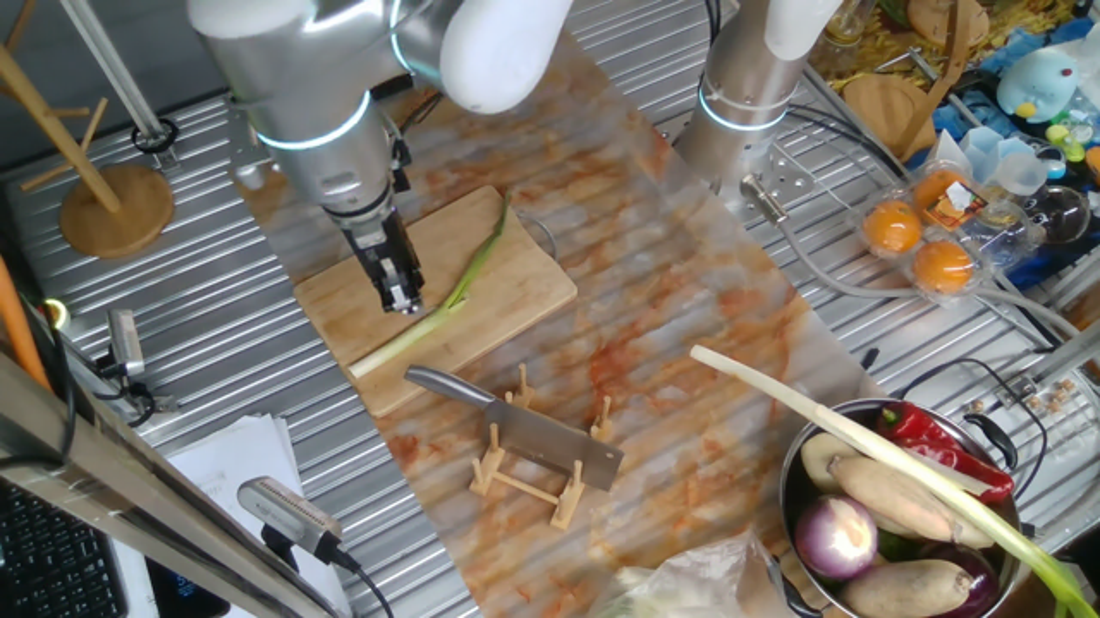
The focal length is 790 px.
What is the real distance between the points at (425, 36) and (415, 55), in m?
0.02
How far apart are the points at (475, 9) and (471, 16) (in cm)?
0.5
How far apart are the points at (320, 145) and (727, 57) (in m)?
0.58
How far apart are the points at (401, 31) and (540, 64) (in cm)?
10.6
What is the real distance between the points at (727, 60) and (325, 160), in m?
0.58
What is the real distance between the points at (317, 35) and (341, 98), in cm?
6.2
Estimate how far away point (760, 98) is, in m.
1.04
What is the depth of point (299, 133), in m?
0.63
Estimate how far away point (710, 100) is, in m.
1.09
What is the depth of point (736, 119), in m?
1.08
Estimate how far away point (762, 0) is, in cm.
90.4
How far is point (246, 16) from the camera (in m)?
0.54
